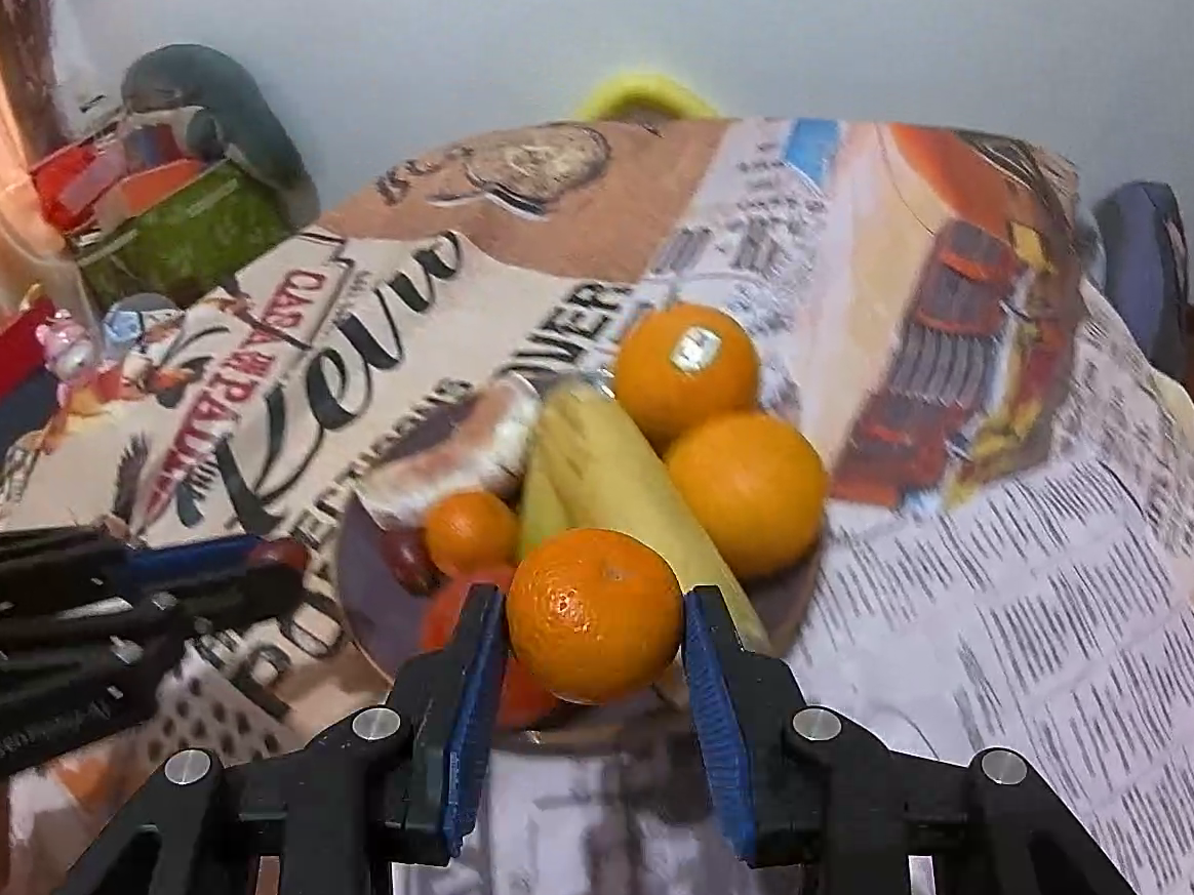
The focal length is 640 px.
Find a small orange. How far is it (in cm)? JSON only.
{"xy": [595, 614], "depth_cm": 10.9}
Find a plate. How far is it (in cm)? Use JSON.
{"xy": [788, 604], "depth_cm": 21.0}
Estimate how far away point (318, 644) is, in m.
0.243
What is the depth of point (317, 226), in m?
0.513
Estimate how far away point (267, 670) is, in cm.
23.6
